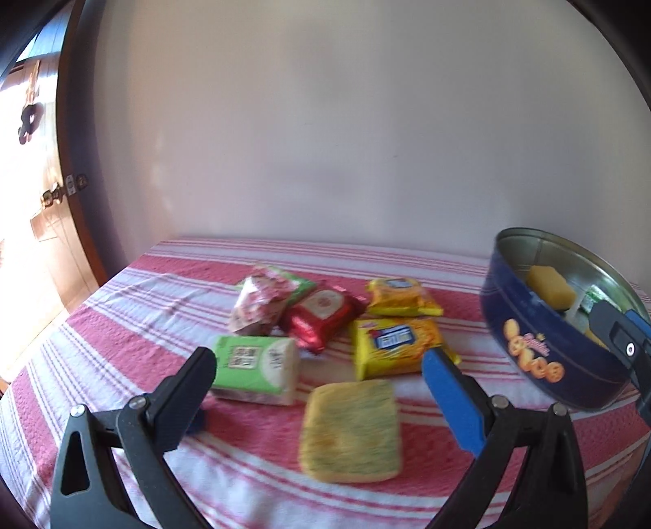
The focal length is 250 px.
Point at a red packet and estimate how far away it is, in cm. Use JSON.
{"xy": [322, 318], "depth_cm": 20.4}
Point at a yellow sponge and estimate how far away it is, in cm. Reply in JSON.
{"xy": [351, 431], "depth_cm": 12.2}
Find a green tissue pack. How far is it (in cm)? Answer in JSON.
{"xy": [254, 368], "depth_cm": 15.9}
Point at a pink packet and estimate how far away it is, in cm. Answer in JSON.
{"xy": [261, 301], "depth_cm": 20.4}
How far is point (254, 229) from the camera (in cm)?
42.7
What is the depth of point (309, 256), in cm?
35.6
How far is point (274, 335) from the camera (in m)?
0.220
